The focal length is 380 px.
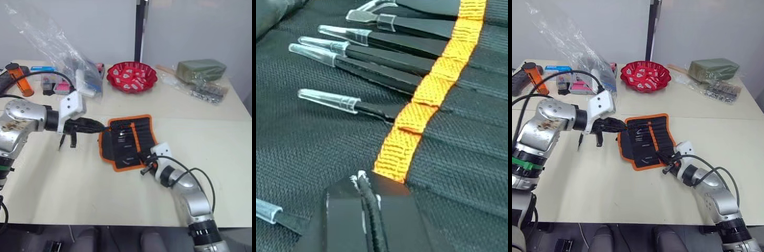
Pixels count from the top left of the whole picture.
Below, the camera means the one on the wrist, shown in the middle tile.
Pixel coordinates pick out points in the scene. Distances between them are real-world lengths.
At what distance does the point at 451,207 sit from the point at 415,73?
0.06 metres

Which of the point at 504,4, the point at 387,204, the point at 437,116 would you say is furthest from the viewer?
the point at 504,4

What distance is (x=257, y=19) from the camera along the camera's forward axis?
0.17 metres

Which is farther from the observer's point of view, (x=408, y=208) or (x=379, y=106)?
(x=379, y=106)

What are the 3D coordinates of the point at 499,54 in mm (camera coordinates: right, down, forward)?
(43, -26, 152)

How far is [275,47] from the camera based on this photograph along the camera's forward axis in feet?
0.55

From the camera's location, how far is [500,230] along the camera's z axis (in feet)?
0.34

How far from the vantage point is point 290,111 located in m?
0.14

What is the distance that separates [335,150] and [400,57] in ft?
0.17

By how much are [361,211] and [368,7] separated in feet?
0.42

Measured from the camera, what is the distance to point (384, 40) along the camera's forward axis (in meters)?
0.16

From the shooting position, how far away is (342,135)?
126 mm

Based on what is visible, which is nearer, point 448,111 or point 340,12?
point 448,111

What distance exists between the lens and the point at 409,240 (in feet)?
0.22

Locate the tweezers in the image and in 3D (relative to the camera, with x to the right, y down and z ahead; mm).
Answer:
[395, 51], at (5, -31, 164)

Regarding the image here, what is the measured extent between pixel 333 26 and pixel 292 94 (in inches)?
1.91

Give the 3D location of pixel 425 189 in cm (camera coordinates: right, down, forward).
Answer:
(1.2, 1.8, 11.2)

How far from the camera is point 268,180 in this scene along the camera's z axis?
0.380ft
